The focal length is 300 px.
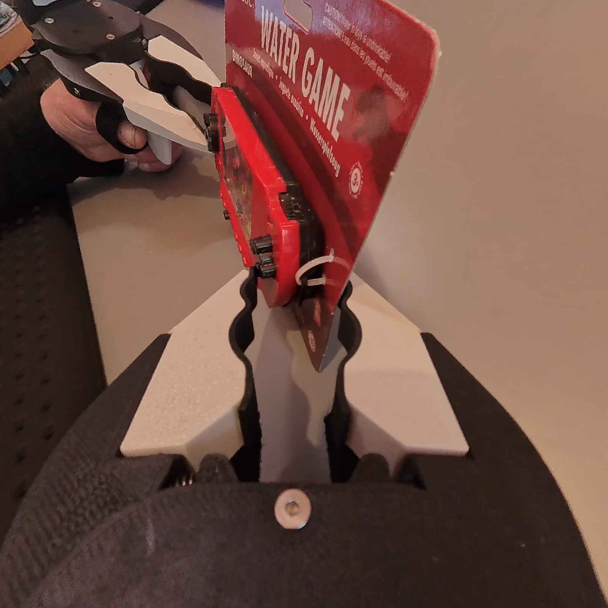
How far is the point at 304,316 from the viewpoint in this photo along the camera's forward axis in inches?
6.11

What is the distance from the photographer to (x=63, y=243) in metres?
0.303

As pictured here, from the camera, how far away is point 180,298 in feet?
0.766

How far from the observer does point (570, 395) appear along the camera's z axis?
132mm

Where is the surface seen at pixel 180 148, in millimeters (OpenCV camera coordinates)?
(-130, -163, 313)

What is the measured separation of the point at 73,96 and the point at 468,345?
331mm

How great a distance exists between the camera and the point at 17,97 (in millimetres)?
280

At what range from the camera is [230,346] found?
87mm

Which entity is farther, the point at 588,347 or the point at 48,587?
the point at 588,347

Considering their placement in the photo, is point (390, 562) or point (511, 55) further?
point (511, 55)

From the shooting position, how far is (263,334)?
19.6 centimetres

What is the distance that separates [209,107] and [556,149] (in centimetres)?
24.3

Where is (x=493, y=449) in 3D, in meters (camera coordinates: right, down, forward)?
(0.039, 0.030, 0.064)

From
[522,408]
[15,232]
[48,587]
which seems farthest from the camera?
[15,232]

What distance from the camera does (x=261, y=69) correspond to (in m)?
0.142

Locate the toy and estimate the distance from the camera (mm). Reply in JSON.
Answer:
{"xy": [260, 187], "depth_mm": 126}

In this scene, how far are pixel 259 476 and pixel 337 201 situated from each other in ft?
0.463
